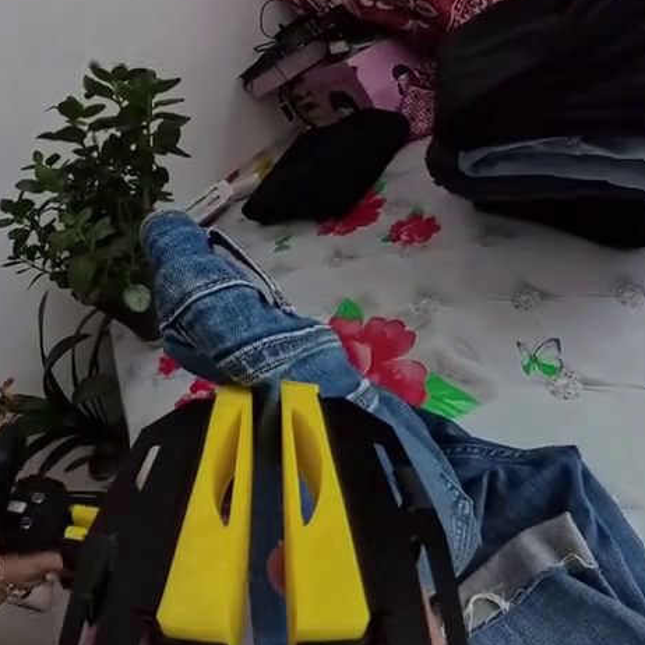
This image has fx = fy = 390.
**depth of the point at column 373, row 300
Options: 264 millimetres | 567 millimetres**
567 millimetres

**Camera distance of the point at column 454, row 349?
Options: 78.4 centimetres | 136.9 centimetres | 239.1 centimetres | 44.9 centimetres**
44.9 centimetres

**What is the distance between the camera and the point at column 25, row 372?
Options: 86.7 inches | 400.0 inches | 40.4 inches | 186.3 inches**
40.4 inches

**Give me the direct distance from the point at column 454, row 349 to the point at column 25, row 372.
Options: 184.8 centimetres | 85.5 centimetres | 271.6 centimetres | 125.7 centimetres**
125.7 centimetres

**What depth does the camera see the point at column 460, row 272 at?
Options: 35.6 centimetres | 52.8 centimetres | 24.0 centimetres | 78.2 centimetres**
52.8 centimetres

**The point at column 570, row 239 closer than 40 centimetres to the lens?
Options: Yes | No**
No

